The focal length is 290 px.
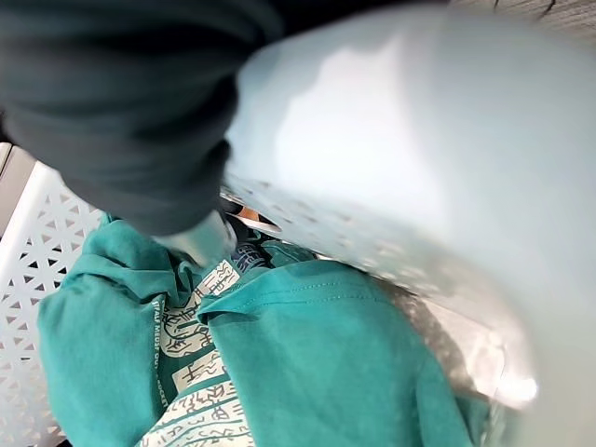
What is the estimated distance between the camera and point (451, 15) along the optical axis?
0.106 ft

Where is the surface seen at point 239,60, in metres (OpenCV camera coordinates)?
(-0.008, -0.033, 0.055)

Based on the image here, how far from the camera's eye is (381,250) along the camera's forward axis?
0.076 m

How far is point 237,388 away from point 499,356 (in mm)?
100

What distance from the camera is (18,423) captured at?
190mm

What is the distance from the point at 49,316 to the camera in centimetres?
14.6

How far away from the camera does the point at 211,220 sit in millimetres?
86

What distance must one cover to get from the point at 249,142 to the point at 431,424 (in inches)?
4.00

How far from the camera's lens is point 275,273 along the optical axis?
0.128 metres

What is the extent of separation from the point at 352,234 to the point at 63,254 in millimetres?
196

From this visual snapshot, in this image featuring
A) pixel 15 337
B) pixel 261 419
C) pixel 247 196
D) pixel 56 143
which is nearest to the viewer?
pixel 56 143

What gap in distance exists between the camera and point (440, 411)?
0.312ft

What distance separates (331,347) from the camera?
0.347 ft

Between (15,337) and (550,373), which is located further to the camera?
(15,337)

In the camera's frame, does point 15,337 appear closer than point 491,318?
No

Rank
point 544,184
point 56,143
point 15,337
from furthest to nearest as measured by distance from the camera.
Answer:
point 15,337
point 56,143
point 544,184

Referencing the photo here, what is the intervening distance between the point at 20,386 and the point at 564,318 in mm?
272

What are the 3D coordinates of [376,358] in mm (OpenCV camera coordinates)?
(32, 41, 100)

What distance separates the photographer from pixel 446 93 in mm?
36

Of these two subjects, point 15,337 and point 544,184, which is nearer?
point 544,184

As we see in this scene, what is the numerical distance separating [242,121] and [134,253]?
4.77 inches

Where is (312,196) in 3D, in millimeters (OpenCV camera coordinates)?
(6, -9, 63)

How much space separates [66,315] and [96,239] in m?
0.040
